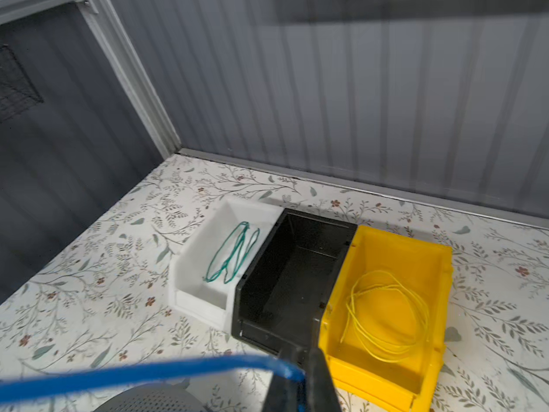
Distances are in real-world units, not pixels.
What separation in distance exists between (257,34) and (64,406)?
0.59 meters

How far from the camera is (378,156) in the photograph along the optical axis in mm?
540

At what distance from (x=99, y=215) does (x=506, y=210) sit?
34.51 inches

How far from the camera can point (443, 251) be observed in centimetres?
34.5

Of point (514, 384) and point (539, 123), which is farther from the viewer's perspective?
point (539, 123)

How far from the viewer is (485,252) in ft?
1.34

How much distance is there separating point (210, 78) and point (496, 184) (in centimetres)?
58.5

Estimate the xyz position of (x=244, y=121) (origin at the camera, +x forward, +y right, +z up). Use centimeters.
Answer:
(67.7, -6.5, 18.1)

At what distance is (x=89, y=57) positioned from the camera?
26.59 inches

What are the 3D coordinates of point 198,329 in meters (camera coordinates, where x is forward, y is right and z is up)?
(0.455, -0.110, -0.171)

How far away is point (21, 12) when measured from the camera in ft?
1.83

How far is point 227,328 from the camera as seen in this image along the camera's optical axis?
15.83 inches

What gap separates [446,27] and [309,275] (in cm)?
37.3

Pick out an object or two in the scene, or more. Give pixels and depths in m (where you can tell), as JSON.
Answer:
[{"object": "black bin", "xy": [293, 268], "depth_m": 0.476}, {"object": "white bin", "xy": [198, 300], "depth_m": 0.432}, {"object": "yellow bin", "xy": [379, 378], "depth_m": 0.305}, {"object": "blue wire", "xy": [126, 378]}]

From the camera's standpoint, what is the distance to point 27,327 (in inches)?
21.37

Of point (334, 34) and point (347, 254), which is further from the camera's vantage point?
point (334, 34)

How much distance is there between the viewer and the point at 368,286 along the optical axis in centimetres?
41.5

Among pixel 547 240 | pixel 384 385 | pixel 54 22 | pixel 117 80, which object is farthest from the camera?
pixel 117 80
